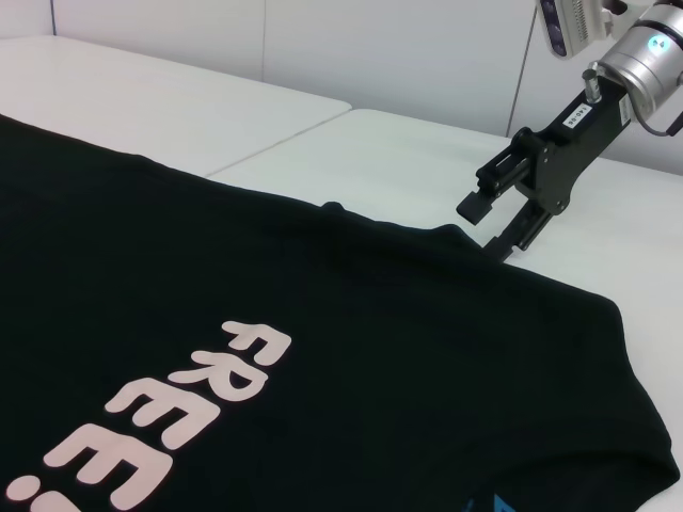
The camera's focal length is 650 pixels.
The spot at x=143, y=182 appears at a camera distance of 572 millimeters.
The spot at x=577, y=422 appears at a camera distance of 343 millimeters.
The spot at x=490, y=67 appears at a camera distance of 836 millimeters.
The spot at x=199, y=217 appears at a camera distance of 524 millimeters.
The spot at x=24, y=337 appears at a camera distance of 371 millimeters.
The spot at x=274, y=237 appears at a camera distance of 503 millimeters.
